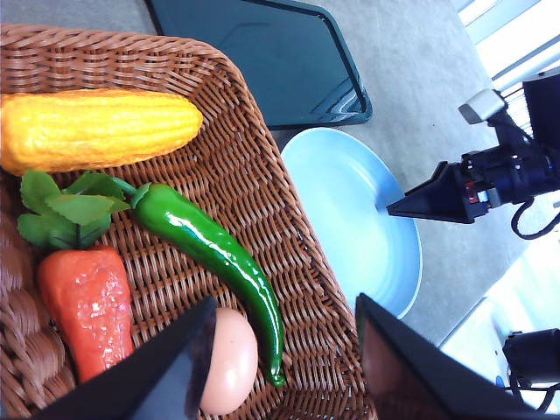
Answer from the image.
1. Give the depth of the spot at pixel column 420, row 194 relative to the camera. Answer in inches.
17.1 inches
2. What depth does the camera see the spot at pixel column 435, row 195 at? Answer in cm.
42.9 centimetres
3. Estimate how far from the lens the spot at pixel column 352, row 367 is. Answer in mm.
283 millimetres
